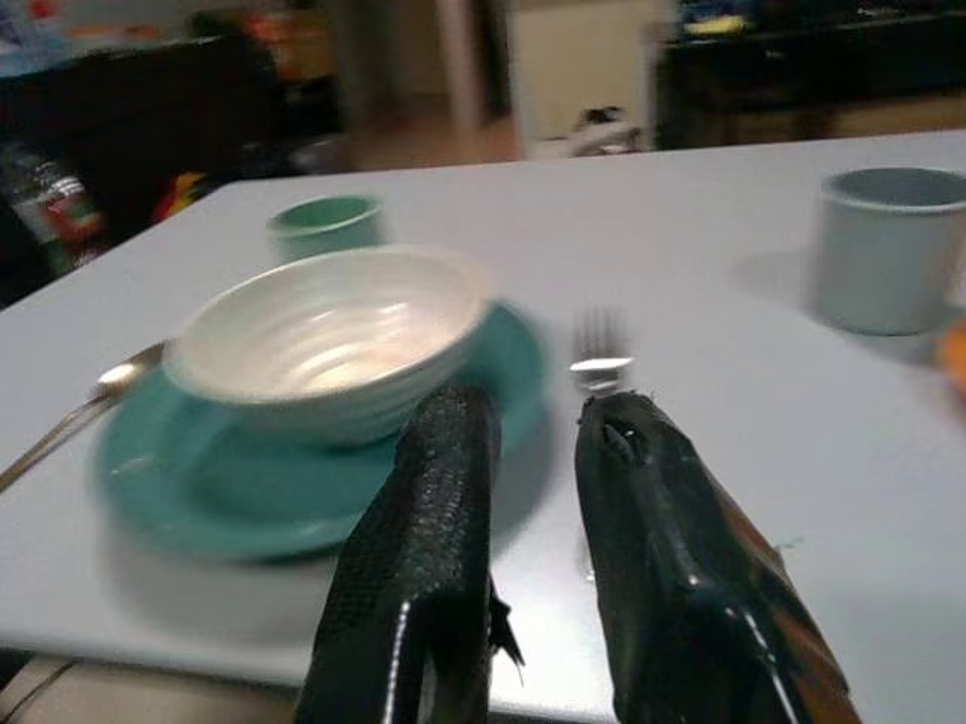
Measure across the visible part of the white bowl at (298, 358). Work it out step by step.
Real size: about 14.5 cm
Edge pixels: (177, 385), (484, 317)
Size in pixels = sqrt((484 - 177)^2 + (385 - 317)^2) = 314 px
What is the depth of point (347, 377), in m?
0.329
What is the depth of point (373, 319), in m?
0.350
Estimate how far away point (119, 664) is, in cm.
24.7
